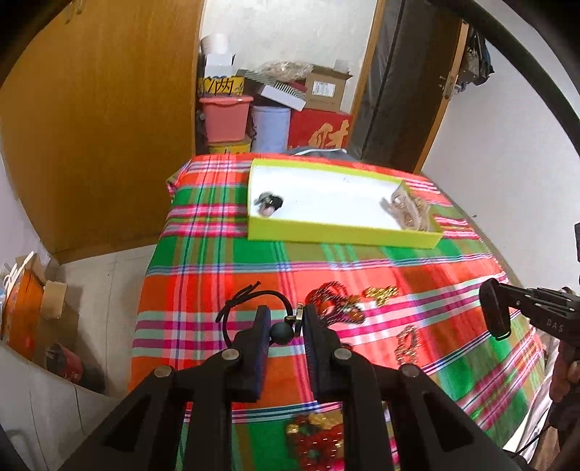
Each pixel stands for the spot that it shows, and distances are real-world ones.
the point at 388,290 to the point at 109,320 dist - 84.9 cm.
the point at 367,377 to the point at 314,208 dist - 26.2 cm.
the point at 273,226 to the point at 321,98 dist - 106.8 cm.
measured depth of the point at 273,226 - 23.5 cm.
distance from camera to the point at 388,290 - 22.7 cm.
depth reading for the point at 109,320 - 57.8 cm.
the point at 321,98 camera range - 94.6 cm.
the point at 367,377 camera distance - 6.3 cm.
